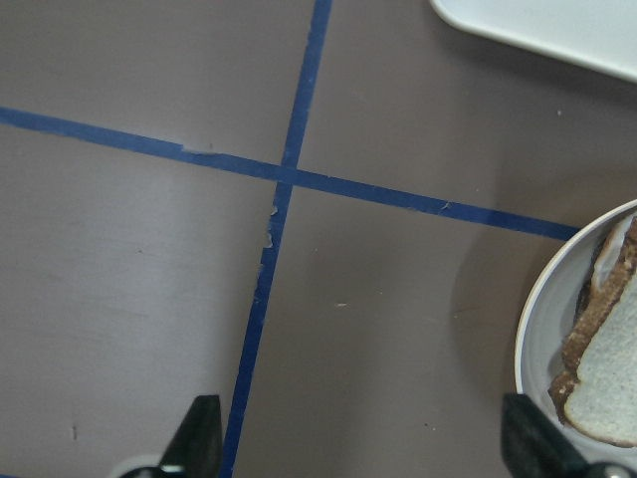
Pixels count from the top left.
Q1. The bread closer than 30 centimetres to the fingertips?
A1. Yes.

